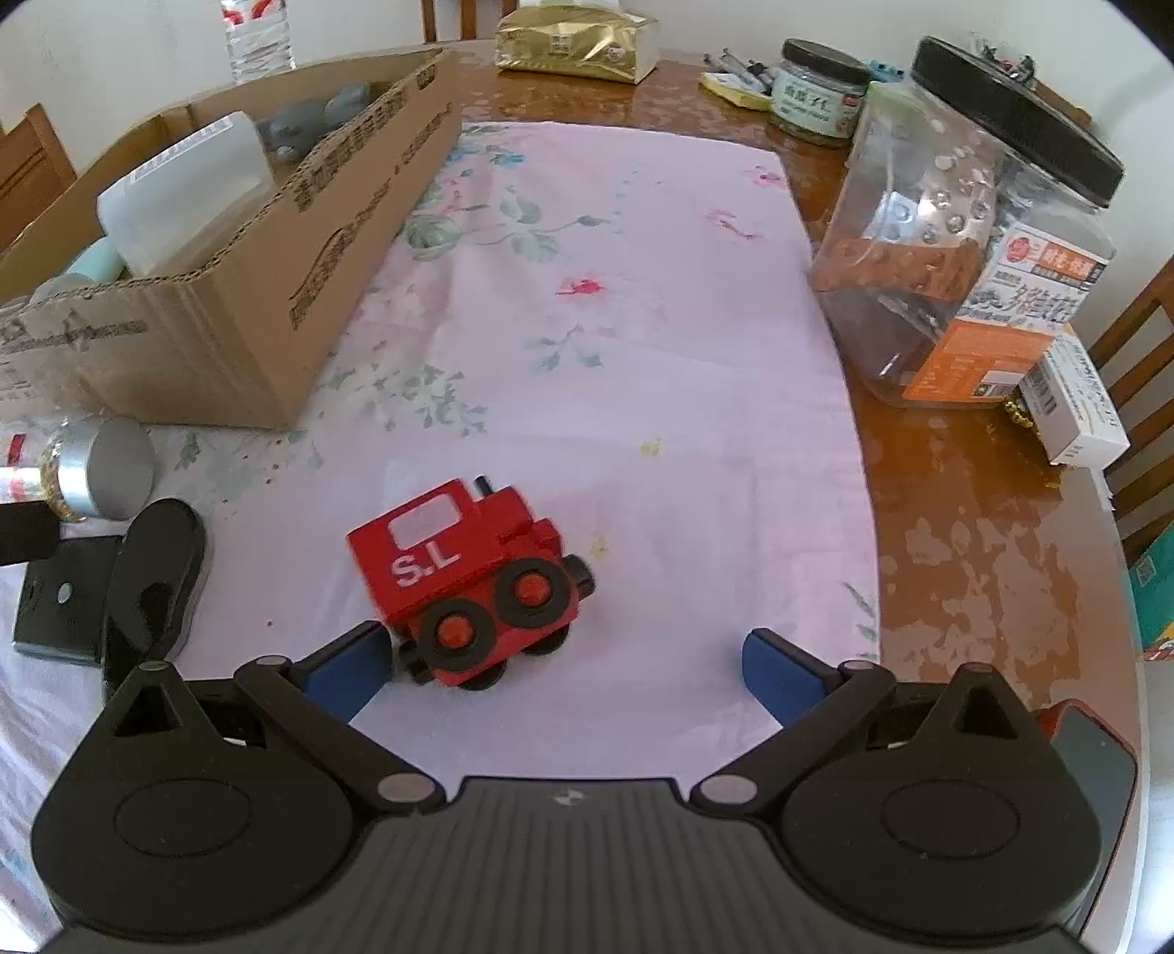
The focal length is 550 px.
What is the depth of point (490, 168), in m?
0.271
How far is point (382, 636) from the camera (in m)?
0.127
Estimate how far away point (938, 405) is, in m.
0.193
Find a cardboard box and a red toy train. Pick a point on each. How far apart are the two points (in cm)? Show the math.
Cardboard box: pixel (230, 343), depth ≈ 13.5 cm
Red toy train: pixel (470, 581), depth ≈ 12.0 cm
Difference in the image plane ≈ 10.3 cm
Depth difference = 13.5 - 12.0 = 1.5 cm
Total distance = sqrt(difference in the image plane^2 + depth difference^2) = sqrt(10.3^2 + 1.5^2) = 10.4 cm
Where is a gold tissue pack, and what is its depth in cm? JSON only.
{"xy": [577, 41], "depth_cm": 33.6}
